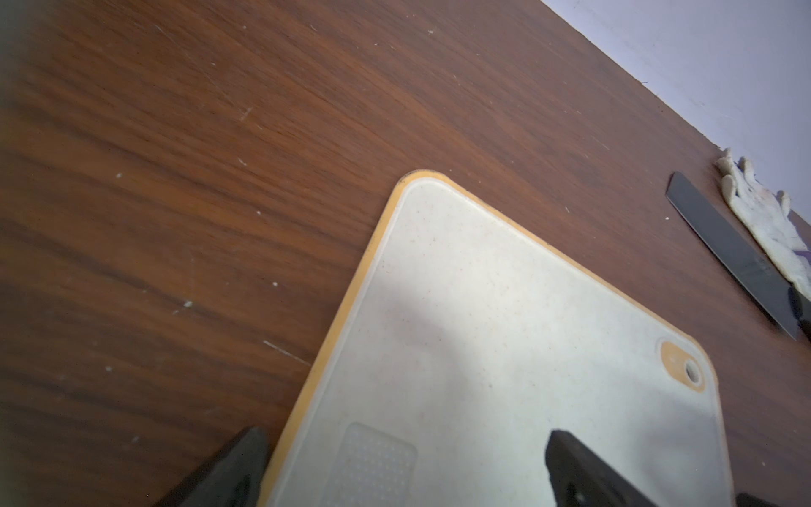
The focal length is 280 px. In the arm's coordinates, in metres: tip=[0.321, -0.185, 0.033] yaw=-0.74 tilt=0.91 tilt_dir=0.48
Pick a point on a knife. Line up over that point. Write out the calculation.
Knife: pixel (733, 250)
Spot straight below the gripper: (385, 426)
Offset right in the image ≈ 0.384 m
Offset up in the image ≈ 0.140 m
Image right, in the arm's axes = (cos(yaw), sin(yaw)) = (cos(-0.74), sin(-0.74)) = (0.738, -0.674)
Image up, in the arm's axes = (-sin(yaw), cos(yaw)) = (0.674, 0.738)
Move = offset right * image right + offset up * image up = 0.384 * (0.738, -0.674) + 0.140 * (0.674, 0.738) = (0.378, -0.155) m
New position = tip + move = (0.321, -0.185) + (0.378, -0.155) = (0.699, -0.340) m
Distance to move = sqrt(0.378^2 + (-0.155)^2) = 0.409 m
Lined up to begin with (within 0.02 m)? 0.409 >= 0.02, so no
